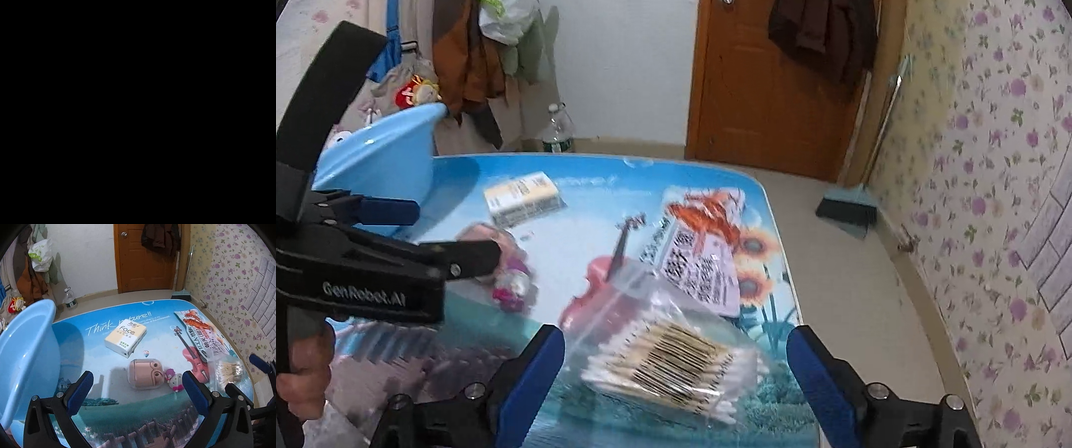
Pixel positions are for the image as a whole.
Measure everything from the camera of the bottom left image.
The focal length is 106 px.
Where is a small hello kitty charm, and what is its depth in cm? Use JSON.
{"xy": [175, 382], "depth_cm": 12.6}
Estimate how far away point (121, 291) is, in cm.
143.0
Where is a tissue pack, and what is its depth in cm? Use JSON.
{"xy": [126, 339], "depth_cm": 16.5}
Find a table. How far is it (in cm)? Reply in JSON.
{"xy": [110, 407], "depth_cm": 11.7}
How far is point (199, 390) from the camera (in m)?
0.07
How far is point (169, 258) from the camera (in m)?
1.15
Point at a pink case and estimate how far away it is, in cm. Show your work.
Pixel: (146, 374)
Endpoints: (127, 374), (165, 373)
Size in pixels = √((165 - 127)² + (374 - 373)²) = 38 px
Real size ≈ 4.8 cm
Depth = focal length × real size / size in pixels = 106 × 4.8 / 38 = 13.4 cm
